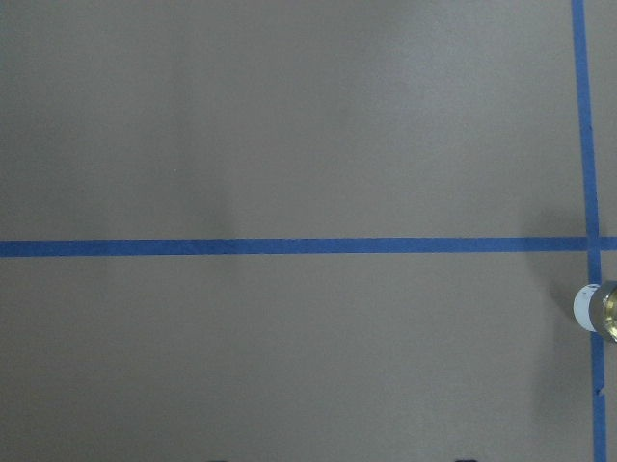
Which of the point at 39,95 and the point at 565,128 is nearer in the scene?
the point at 39,95

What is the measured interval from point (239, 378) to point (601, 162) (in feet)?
0.980

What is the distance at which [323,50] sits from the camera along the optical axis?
1.066ft

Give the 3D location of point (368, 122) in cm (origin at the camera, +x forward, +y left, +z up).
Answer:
(32.6, -1.4, 7.5)

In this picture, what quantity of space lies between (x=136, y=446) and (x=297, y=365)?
0.370 ft

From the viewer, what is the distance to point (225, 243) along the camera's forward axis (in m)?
0.310

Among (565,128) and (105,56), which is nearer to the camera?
(105,56)

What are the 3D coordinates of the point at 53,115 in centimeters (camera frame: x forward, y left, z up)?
(30.1, 18.9, 7.5)

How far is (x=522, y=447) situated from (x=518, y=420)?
0.019 metres

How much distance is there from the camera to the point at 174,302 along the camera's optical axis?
0.304 metres

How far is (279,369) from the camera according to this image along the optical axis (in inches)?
12.18

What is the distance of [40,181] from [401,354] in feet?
0.852

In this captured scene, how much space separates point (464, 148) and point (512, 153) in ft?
0.118

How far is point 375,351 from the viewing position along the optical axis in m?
0.317

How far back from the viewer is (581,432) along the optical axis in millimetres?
332

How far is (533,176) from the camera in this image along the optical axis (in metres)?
0.338

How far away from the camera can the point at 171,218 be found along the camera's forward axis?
30.6 cm

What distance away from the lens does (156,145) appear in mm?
308

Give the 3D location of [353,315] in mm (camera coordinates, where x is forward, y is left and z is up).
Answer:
(317, -4, -56)

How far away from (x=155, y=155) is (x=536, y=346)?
0.291 m
